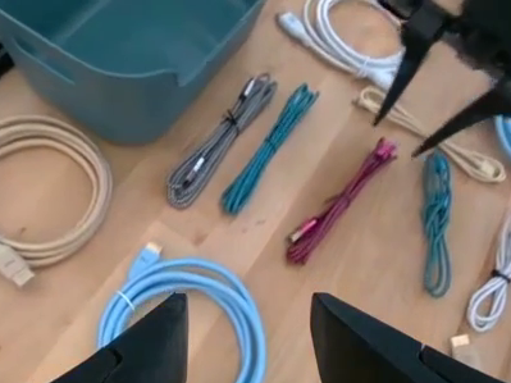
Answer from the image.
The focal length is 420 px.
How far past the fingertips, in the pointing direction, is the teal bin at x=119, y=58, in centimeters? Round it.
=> 36 centimeters forward.
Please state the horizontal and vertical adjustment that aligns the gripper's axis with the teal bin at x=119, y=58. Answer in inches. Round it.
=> Move 4 inches to the left and 3 inches up.
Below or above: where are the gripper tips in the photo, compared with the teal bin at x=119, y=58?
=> The gripper tips appear below the teal bin at x=119, y=58 in the photo.
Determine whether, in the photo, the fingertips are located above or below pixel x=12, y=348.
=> The fingertips appear above pixel x=12, y=348 in the photo.
